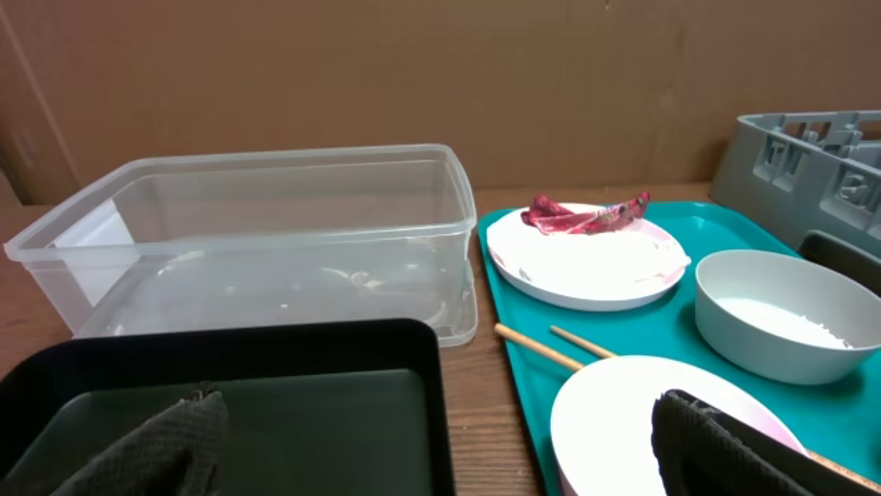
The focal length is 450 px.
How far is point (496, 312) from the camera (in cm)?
37.1
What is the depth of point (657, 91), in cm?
57.1
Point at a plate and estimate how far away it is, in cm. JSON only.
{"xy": [603, 287], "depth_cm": 39.9}
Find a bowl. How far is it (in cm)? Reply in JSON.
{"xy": [781, 307], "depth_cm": 36.5}
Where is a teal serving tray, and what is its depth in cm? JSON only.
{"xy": [830, 414], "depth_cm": 28.5}
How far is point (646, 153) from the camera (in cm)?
61.4
